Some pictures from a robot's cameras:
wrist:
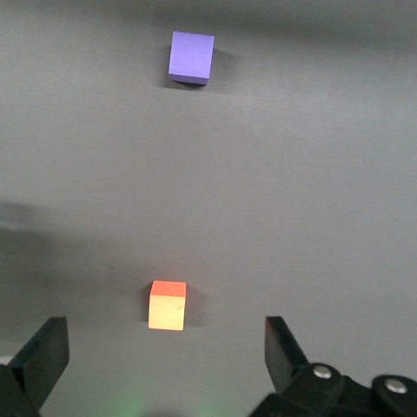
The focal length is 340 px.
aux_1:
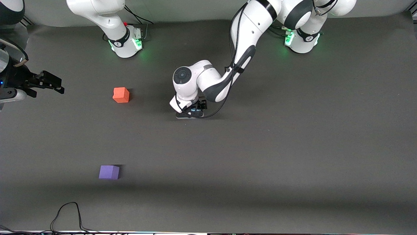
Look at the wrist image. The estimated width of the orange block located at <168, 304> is 0.06 meters.
